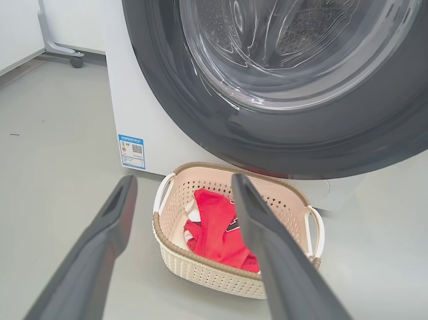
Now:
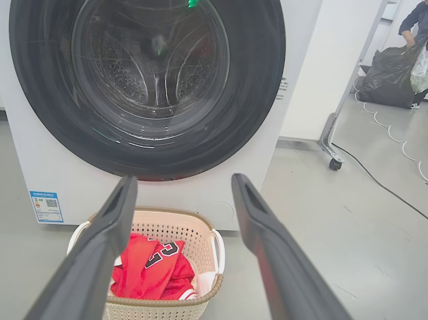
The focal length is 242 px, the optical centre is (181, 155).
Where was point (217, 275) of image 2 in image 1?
[313, 258]
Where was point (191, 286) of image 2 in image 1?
hidden
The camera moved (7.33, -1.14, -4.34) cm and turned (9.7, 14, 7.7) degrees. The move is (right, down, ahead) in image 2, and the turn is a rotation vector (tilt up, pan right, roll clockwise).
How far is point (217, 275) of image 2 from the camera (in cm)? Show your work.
In image 1: (313, 258)
Lens distortion: small
Corrected for the turn = (313, 258) rotated by (-9.7, -14, -7.7) degrees = (266, 281)
Disparity in x = 266 - 217 = 49 px
Pixels from centre = 266 - 181 = 85 px
Depth = (focal length * move right - pixels from centre * move ahead) / disparity = (242 * 7.33 - 85 * (-4.34)) / 49 = (1773.86 - (-368.9)) / 49 = 2142.76 / 49 = 43.7 cm
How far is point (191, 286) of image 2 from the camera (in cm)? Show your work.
In image 1: hidden, so can't triangulate
Depth by eye ~ 52.5 cm
